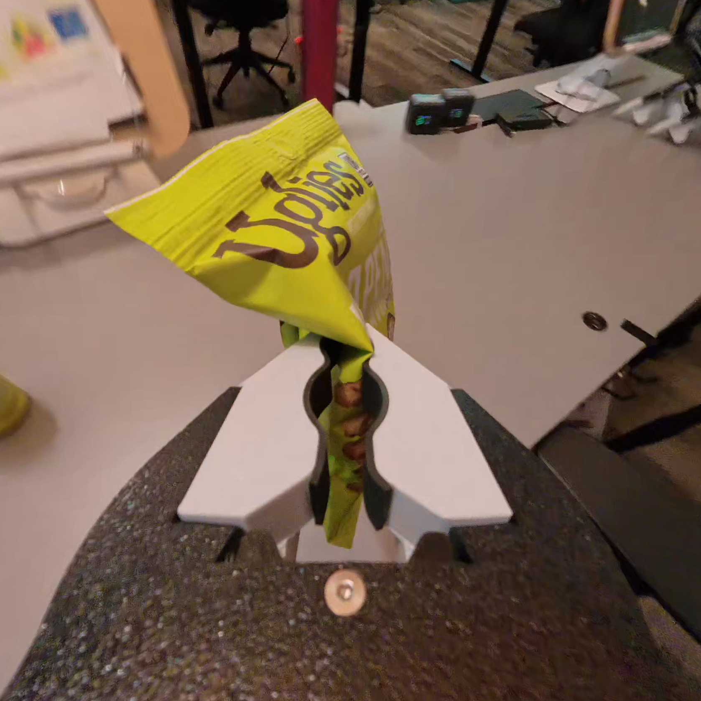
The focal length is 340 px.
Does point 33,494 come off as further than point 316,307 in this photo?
Yes

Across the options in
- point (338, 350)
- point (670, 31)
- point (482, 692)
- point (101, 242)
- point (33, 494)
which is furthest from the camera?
point (670, 31)

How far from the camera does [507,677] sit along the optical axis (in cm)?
4.1

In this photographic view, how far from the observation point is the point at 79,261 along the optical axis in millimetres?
448

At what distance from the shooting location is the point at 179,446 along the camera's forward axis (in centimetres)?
7.7

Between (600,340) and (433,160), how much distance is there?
18.55 inches

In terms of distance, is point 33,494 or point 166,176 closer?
point 33,494

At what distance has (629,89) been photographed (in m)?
1.063

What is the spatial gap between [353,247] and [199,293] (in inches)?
14.62

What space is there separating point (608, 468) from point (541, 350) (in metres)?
0.153

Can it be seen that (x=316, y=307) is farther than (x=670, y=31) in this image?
No

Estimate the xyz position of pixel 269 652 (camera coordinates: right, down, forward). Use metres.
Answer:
(-0.011, 0.040, 0.043)

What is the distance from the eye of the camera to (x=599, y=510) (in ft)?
1.153

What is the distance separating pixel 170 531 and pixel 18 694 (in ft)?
0.078

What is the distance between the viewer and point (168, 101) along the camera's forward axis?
427mm

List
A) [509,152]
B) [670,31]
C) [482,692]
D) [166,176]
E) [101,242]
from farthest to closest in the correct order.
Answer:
[670,31] → [509,152] → [166,176] → [101,242] → [482,692]

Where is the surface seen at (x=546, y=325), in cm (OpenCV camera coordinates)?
(26.7, -3.2, 46.5)

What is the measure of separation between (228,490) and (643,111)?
1.314 metres

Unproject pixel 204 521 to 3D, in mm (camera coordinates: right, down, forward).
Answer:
(-28, 32, 62)

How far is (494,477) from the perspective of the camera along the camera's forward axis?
71mm

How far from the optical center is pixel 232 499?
66 millimetres

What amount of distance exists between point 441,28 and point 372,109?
3906mm

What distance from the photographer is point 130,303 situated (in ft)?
1.375
